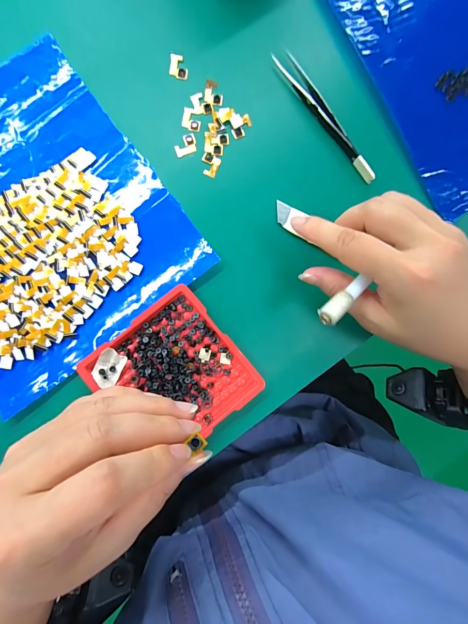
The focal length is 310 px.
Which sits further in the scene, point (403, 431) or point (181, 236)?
point (403, 431)

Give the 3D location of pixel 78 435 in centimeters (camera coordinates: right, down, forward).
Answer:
(-6.4, 5.1, 12.8)

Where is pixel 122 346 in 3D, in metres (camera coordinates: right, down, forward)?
(-0.084, 0.026, 0.234)

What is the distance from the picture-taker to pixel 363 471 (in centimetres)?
27.2

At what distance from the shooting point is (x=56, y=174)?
0.24 m

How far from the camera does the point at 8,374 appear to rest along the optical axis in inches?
9.12

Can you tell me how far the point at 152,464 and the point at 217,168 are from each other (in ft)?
0.71

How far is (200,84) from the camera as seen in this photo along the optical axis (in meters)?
0.25

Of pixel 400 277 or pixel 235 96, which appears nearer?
pixel 400 277

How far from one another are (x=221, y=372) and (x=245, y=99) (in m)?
0.22

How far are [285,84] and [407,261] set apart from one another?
19.0 centimetres

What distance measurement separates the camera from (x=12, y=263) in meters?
0.23

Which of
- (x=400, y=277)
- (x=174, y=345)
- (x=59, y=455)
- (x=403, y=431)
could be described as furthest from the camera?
(x=403, y=431)

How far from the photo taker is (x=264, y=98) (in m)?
0.25

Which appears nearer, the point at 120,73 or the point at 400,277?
the point at 400,277

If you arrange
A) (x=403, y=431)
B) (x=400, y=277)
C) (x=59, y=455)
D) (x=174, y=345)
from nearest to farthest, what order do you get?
(x=59, y=455)
(x=400, y=277)
(x=174, y=345)
(x=403, y=431)

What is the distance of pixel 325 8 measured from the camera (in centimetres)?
25.9

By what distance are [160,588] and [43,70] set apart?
15.17 inches

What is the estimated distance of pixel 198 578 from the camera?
0.20 meters

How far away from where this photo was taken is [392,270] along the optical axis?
0.16m

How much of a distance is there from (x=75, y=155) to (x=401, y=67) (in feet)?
0.91

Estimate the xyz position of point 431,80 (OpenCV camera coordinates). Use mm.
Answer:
(166, -195, 262)

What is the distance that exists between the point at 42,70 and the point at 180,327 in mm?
230
